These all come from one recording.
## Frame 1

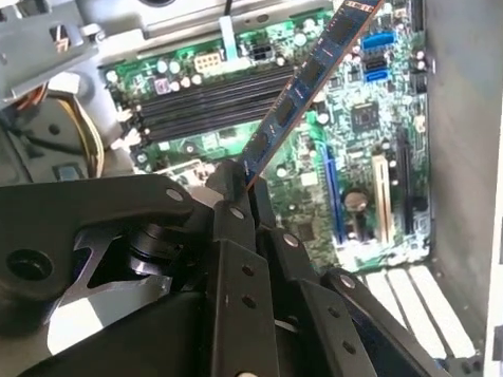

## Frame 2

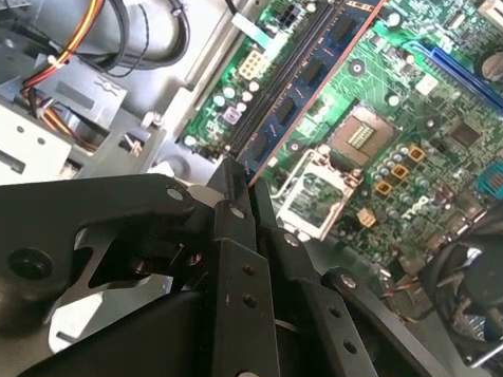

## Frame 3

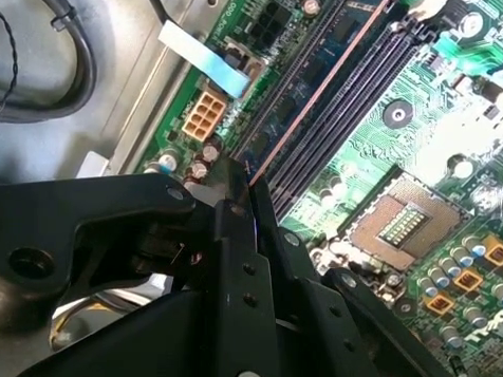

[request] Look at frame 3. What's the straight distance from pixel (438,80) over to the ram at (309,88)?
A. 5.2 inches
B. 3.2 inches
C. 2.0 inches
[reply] C. 2.0 inches
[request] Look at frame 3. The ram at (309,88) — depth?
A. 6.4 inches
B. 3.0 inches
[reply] A. 6.4 inches
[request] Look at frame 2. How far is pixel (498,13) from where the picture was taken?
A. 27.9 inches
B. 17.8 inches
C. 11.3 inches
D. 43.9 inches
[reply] C. 11.3 inches
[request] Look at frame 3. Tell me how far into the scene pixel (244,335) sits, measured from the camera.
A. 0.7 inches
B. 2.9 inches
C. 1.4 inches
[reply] B. 2.9 inches
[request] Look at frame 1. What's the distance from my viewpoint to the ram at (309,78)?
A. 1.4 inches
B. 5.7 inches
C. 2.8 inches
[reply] B. 5.7 inches
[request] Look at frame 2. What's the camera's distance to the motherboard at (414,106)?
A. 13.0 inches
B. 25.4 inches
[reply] A. 13.0 inches
